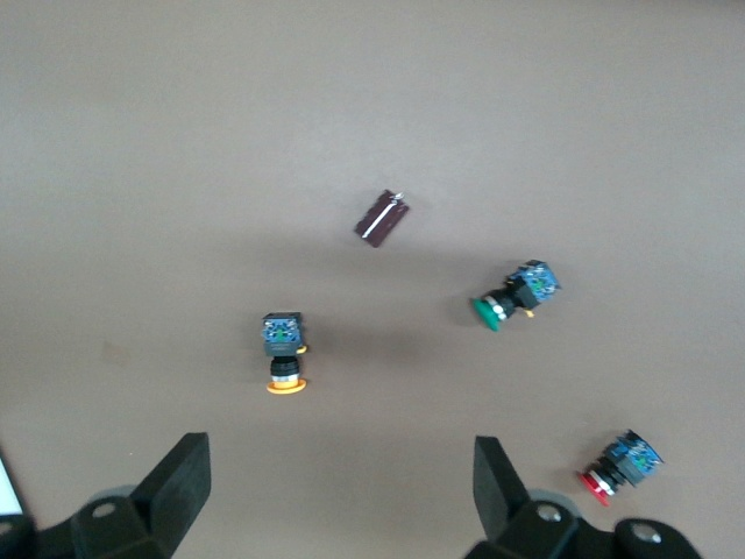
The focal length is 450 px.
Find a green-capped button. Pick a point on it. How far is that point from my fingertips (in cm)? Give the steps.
Where the fingertips would meet: pixel (345, 445), depth ≈ 16.4 cm
Green-capped button: pixel (512, 297), depth ≈ 43.5 cm
Forward = object depth − fingertip depth = 43.5 − 16.4 = 27.1 cm
Right of the fingertips ≈ 14.4 cm
Down from the fingertips ≈ -4.4 cm
Distance = √(forward² + right² + down²) = √(27.1² + 14.4² + (-4.4)²) = 31.0 cm
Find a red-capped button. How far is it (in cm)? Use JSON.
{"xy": [617, 464], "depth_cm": 46.3}
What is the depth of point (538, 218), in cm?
44.5
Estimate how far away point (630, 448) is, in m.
0.46
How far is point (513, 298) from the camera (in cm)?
43.5
